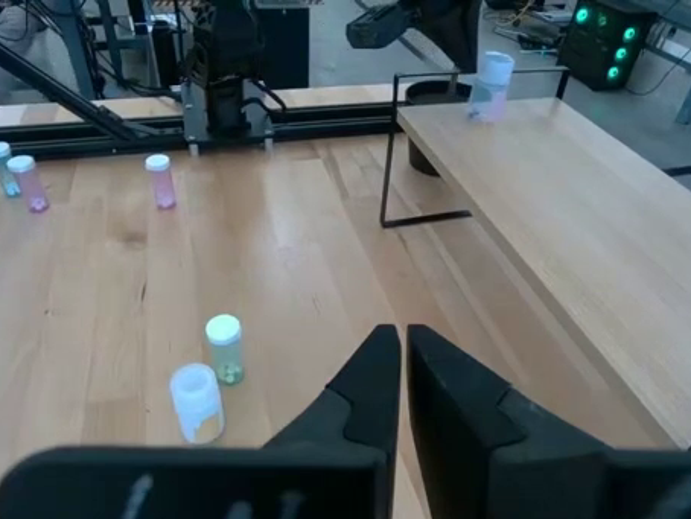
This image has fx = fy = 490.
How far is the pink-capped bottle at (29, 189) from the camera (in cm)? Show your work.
True size ≈ 6.8 cm
Opposite edges: (17, 155), (37, 211)
Apparent size = √((37 - 17)² + (211 - 155)²) = 59 px
Depth = focal length × true size / apparent size = 490 × 6.8 / 59 = 56.5 cm
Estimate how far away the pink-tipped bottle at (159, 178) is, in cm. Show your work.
True size ≈ 6.7 cm
Opposite edges: (156, 154), (164, 208)
Apparent size = √((164 - 156)² + (208 - 154)²) = 55 px
Depth = focal length × true size / apparent size = 490 × 6.7 / 55 = 59.7 cm
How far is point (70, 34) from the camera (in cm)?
241.1
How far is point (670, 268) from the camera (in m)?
0.34
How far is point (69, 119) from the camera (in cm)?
76.5
